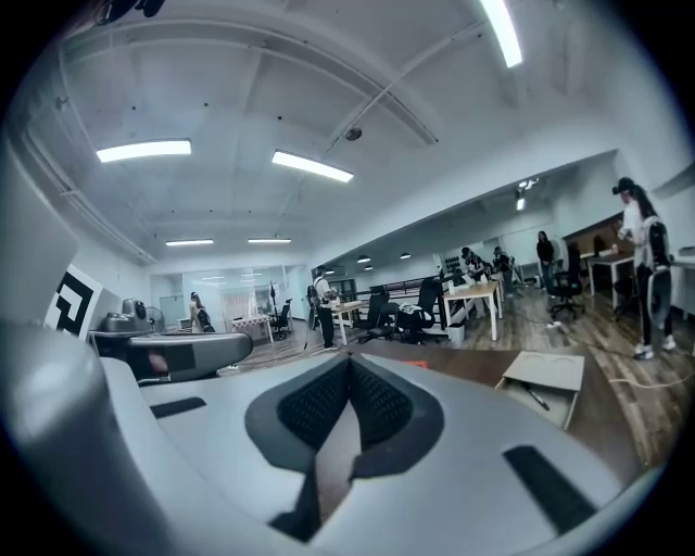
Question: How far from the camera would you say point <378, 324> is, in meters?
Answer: 2.581

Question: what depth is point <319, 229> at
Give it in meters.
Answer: 4.827

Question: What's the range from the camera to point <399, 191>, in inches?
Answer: 112.1

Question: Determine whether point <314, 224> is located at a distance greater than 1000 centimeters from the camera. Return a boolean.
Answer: false

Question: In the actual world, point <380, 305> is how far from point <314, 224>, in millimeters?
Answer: 3515

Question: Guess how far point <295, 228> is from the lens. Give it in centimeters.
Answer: 509.2

